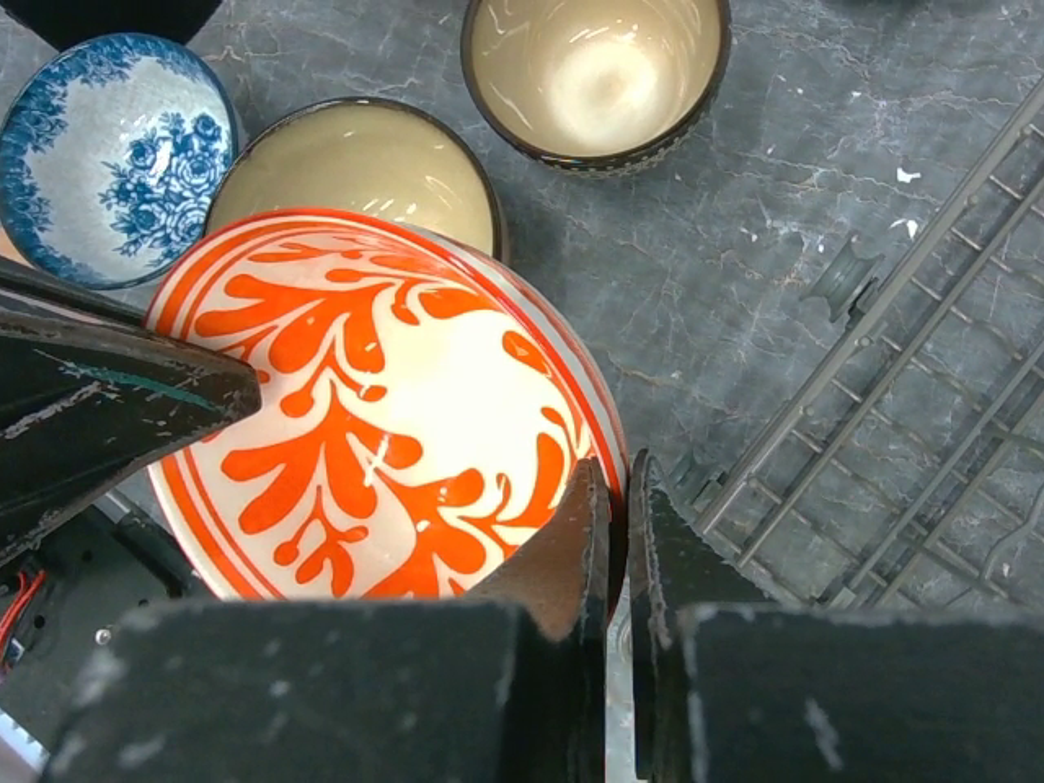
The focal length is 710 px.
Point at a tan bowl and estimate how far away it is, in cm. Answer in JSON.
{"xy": [591, 72], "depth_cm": 33.8}
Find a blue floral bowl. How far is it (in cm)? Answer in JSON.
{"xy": [116, 150], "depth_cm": 35.3}
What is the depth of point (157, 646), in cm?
3.3
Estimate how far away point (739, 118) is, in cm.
33.9
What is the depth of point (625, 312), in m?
0.34
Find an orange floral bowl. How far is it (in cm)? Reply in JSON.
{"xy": [380, 485], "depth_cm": 18.6}
